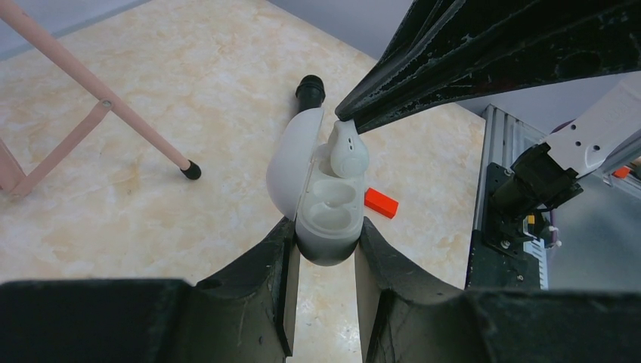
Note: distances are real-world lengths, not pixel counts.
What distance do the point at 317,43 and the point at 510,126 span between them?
0.476m

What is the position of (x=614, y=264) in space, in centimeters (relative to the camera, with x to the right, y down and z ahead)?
(51.0, 14.6, 57.1)

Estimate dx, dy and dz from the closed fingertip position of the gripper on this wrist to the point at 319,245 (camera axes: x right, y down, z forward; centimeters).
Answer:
(-0.2, 0.2, -3.8)

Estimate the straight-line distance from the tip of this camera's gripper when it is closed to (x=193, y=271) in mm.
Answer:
266

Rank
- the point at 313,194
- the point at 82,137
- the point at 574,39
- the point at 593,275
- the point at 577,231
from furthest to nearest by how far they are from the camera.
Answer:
the point at 577,231 → the point at 593,275 → the point at 82,137 → the point at 313,194 → the point at 574,39

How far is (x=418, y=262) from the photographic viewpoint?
455 mm

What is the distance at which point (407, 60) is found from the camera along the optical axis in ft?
0.349

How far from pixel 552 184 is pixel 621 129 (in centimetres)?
10.3

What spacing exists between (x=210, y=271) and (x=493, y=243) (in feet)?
1.366

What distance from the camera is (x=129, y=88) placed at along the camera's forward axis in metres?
0.478

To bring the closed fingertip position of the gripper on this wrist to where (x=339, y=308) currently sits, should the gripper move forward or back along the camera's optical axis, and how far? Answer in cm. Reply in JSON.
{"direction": "forward", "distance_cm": 23.4}

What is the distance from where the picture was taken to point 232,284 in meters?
0.072

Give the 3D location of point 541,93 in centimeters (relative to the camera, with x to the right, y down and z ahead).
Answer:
(47.6, -19.4, 71.3)

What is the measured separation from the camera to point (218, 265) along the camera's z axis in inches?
14.54

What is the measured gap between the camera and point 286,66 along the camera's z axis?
0.624m

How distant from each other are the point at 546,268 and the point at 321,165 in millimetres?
540

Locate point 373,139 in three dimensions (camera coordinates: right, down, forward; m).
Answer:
(0.083, -0.074, 0.577)

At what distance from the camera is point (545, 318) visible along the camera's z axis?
0.102 ft

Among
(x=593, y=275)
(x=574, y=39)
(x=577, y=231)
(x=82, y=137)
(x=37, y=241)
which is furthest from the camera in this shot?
(x=577, y=231)

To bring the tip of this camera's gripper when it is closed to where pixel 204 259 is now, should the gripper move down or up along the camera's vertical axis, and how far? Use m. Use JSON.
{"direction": "down", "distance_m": 0.069}

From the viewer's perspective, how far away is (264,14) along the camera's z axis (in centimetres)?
71.0

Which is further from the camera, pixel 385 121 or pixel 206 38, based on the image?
pixel 206 38

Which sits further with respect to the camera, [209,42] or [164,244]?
[209,42]

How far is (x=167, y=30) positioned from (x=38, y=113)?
0.264 m

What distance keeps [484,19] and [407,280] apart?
0.242 feet

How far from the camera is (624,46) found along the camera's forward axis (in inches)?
3.09

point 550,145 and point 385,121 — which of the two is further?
point 550,145
